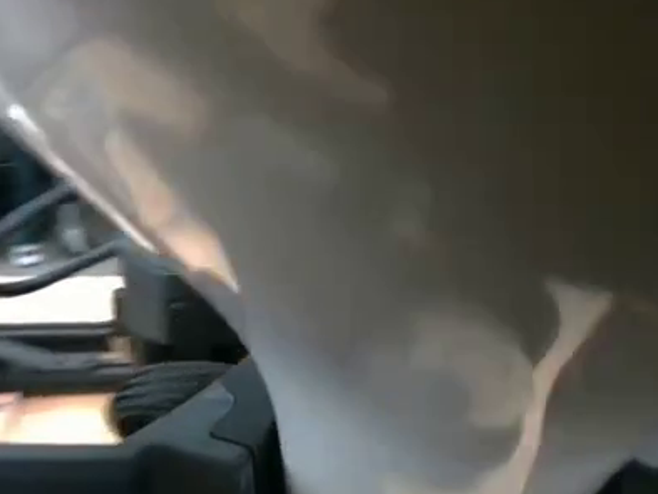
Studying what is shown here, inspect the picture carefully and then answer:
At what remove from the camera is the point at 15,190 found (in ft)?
6.93

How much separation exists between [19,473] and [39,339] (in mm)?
464

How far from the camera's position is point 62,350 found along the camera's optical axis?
437 mm

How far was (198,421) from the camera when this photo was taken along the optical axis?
0.06 metres

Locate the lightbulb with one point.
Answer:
[479, 238]

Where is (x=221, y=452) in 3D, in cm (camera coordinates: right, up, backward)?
(-1.1, -2.1, -5.6)

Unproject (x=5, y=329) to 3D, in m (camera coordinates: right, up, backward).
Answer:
(-0.262, -0.067, -0.449)

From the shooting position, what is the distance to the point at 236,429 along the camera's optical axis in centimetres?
6.2

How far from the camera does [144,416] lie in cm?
18.8

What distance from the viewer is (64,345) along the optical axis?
1.446 feet

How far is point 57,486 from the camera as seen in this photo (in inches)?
1.40

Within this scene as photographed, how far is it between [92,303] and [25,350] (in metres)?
0.11

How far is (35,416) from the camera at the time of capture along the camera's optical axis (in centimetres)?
39.4
